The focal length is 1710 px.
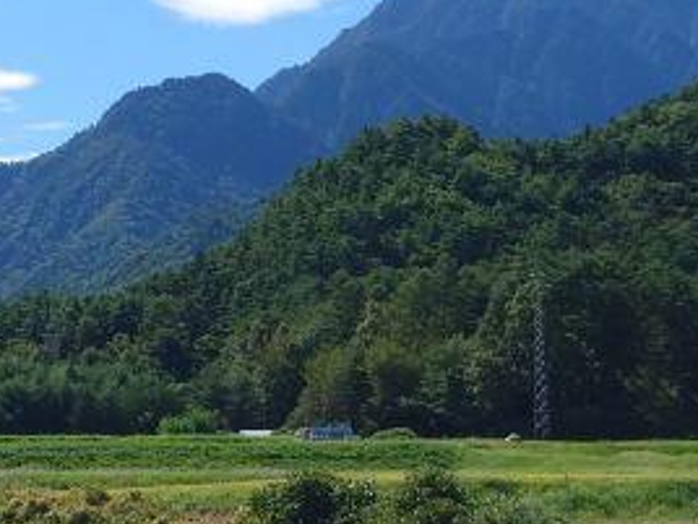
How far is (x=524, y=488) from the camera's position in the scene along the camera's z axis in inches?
1868

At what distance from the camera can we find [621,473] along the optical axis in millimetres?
53767

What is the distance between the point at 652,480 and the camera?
159 feet

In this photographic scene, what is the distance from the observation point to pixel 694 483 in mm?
46192

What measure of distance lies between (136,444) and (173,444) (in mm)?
2238

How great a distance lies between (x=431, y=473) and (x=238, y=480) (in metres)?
16.3

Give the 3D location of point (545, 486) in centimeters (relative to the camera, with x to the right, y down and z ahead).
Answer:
(555, 633, 4837)

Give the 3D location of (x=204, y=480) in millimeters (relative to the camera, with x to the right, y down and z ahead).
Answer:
(-4866, 7368, 57423)

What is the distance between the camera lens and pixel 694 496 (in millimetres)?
44434

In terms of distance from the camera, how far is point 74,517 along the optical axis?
165ft

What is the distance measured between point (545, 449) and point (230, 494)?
62.5 ft

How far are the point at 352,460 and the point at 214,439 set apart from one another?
51.0 ft

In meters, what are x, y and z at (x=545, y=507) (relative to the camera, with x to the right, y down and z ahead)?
(4.73, 5.89, 41.17)

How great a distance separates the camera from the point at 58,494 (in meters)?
52.9

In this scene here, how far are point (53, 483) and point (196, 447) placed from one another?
1470 cm

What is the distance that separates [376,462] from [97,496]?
14.1 m

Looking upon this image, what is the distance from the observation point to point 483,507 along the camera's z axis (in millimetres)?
39861

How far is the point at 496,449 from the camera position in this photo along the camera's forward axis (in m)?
66.5
